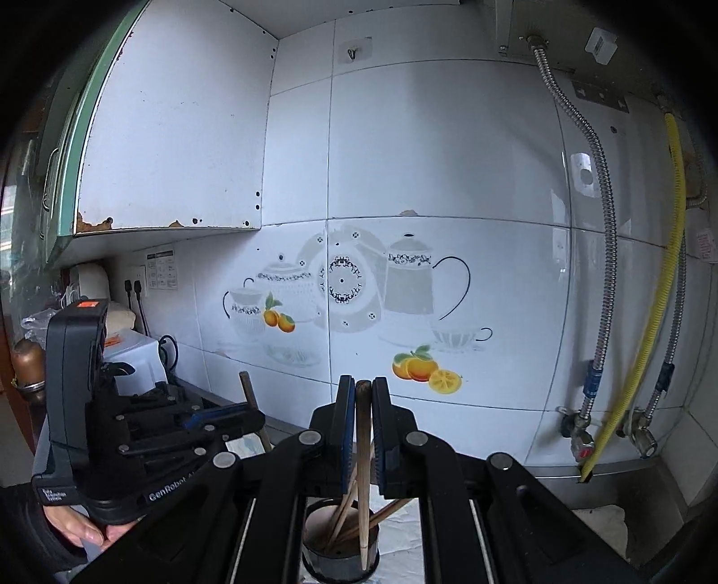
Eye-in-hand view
the spot at <395, 284> depth from viewpoint ... 353 millimetres.
the spot at <426, 403> depth value ... 370 millimetres.
the spot at <321, 85> range from camera ... 324 millimetres.
